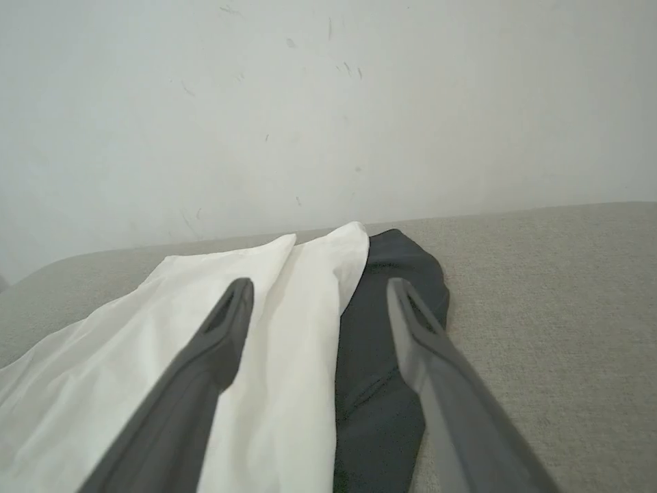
nearest to cam (the spot at pixel (x=103, y=190)|the spot at pixel (x=10, y=301)): The spot at pixel (x=10, y=301).
Distance (the spot at pixel (x=10, y=301), the spot at pixel (x=411, y=205)): 680 millimeters.
depth at the spot at pixel (x=554, y=154): 537 millimeters.
farther from camera (the spot at pixel (x=254, y=340) vs the spot at pixel (x=598, y=171)): The spot at pixel (x=598, y=171).
camera-to-spot at pixel (x=339, y=106) distance: 551 millimeters.
